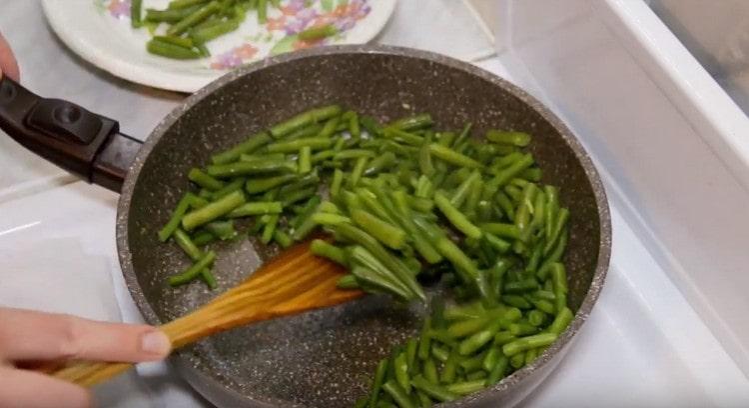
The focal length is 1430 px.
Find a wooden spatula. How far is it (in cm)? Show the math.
Position in the image: (242, 306)
Endpoints: (53, 375), (341, 267)
Apparent size = sqrt((341 - 53)**2 + (375 - 267)**2) = 308 px
Real size ~ 15.9 cm
Distance = focal length * real size / apparent size = 1430 * 15.9 / 308 = 73.8 cm
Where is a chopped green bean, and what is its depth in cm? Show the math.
Position in the image: (213, 211)
Endpoints: (182, 225), (244, 195)
Apparent size = sqrt((244 - 182)**2 + (225 - 195)**2) = 69 px
Real size ~ 3.9 cm
Distance = focal length * real size / apparent size = 1430 * 3.9 / 69 = 80.8 cm
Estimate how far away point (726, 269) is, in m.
0.745
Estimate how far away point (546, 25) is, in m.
0.866
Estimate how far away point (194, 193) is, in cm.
83.1
